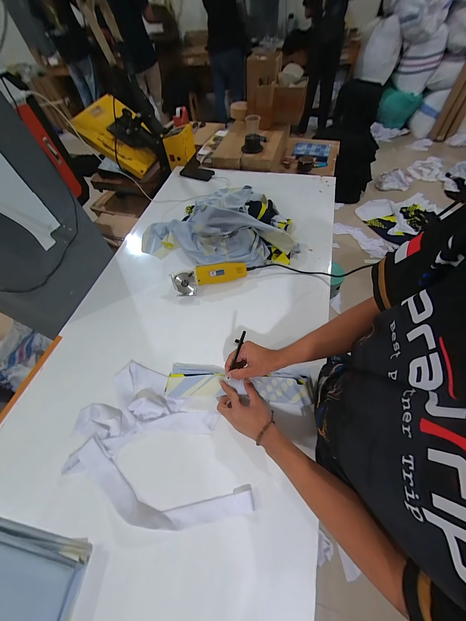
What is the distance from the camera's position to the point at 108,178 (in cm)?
128.3

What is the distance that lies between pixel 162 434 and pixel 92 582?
9.91 inches

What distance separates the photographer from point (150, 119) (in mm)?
1143

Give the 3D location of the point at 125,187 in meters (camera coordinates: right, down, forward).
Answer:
(-0.648, -0.741, 1.350)

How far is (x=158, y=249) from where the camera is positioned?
2.788ft

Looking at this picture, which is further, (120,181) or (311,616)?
(120,181)

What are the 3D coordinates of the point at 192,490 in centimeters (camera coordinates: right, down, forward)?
(-8.5, 37.7, 46.9)

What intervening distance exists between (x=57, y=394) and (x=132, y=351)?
200mm

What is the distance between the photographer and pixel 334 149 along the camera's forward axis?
1.279 metres

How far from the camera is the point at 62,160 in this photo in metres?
0.948

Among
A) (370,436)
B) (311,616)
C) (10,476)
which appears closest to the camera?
(370,436)

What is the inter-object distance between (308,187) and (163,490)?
114.5cm

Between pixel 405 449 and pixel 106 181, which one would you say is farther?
pixel 106 181

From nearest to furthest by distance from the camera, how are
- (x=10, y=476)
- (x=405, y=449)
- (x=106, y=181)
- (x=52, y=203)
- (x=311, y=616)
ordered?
(x=405, y=449) → (x=311, y=616) → (x=10, y=476) → (x=52, y=203) → (x=106, y=181)

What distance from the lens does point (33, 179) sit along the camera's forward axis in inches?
21.12

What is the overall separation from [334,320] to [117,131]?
4.817ft

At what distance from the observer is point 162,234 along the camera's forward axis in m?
0.868

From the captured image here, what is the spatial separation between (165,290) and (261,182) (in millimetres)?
686

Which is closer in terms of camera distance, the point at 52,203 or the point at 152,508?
the point at 152,508

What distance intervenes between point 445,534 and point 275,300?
570mm

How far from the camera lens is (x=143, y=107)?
3.610 feet

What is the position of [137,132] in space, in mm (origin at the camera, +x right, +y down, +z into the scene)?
(-509, -951, 1196)

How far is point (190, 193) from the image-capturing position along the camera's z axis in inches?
41.07
